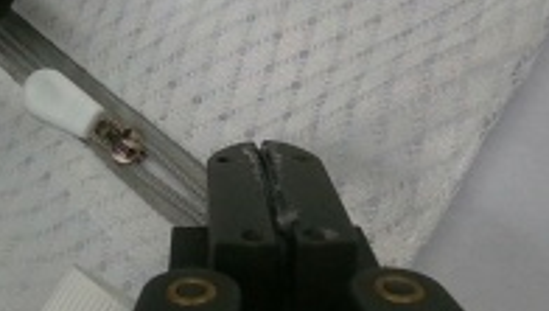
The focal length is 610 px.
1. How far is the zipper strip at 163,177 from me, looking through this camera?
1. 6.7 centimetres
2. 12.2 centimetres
2. 12.2 centimetres
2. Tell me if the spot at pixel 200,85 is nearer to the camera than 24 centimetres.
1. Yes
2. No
1. Yes
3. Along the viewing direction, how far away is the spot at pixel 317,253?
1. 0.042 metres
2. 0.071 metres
2. 0.071 metres
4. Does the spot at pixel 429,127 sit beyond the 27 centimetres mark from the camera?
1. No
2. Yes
1. No
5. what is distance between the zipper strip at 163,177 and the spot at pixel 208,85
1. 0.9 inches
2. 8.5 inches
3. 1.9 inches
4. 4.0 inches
1. 0.9 inches
